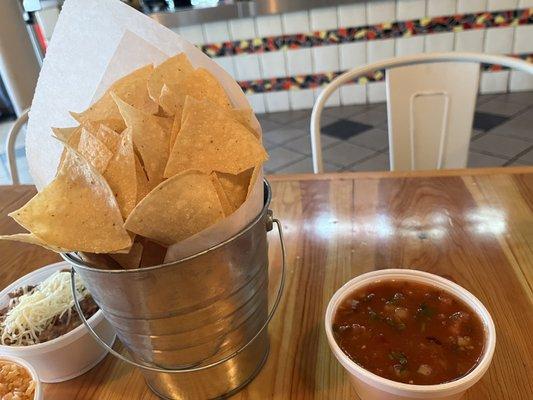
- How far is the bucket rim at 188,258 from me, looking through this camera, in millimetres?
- Approximately 434 millimetres.
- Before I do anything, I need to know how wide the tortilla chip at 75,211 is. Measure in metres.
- Probably around 0.066 metres.
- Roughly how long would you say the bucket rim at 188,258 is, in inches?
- Approximately 5.1 inches.
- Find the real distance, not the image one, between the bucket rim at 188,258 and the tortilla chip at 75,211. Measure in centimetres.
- Close to 8.0 centimetres.
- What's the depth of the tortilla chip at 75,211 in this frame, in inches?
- About 17.6 inches from the camera.
